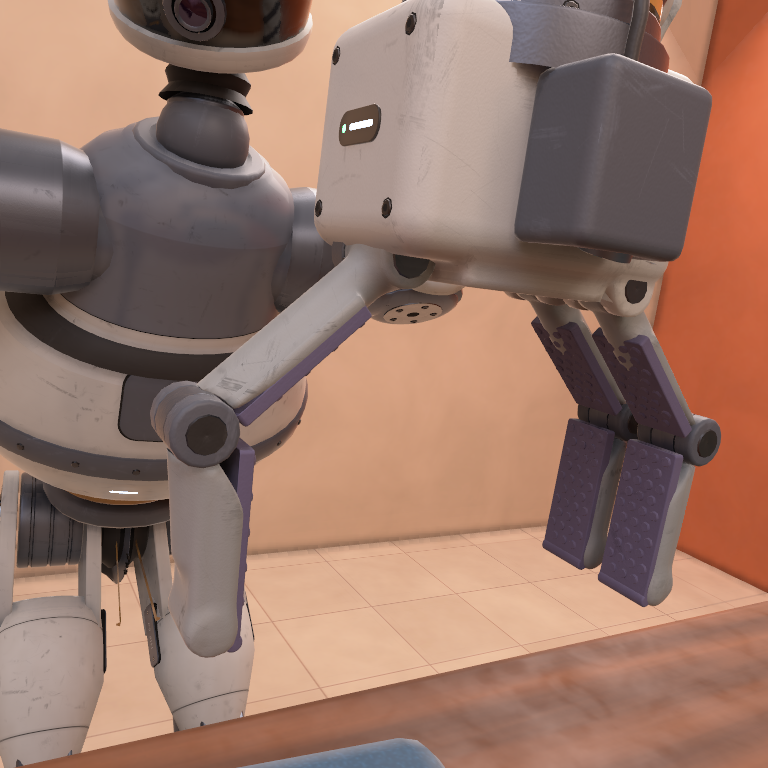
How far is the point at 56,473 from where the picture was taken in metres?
0.595

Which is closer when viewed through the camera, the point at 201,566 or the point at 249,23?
the point at 201,566

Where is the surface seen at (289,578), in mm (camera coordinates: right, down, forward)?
(-282, 581, 2085)

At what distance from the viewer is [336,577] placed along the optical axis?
6.999ft

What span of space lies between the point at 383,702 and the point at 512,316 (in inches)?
88.28

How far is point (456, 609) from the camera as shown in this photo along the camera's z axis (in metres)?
2.034

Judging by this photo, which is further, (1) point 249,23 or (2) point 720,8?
(2) point 720,8

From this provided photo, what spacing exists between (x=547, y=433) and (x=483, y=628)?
3.297 ft

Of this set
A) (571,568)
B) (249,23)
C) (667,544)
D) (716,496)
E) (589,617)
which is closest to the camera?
(667,544)

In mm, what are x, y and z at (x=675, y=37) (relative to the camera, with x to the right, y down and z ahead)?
(1102, -1310, 2637)

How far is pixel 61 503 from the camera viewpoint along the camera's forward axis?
2.307ft

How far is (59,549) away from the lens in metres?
0.731

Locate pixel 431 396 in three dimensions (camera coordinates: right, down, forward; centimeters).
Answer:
(16.5, 4.3, 242.6)

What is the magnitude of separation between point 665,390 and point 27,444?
529 millimetres

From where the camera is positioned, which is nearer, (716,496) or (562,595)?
(562,595)

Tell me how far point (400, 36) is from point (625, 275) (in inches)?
3.08

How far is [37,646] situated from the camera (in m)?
0.643

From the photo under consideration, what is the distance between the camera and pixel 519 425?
2.661 m

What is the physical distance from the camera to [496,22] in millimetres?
138

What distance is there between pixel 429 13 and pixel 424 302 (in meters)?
0.523

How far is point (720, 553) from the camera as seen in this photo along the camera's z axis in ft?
8.622

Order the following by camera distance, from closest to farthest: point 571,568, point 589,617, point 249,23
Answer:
point 249,23 < point 589,617 < point 571,568

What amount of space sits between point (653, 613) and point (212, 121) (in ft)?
7.008
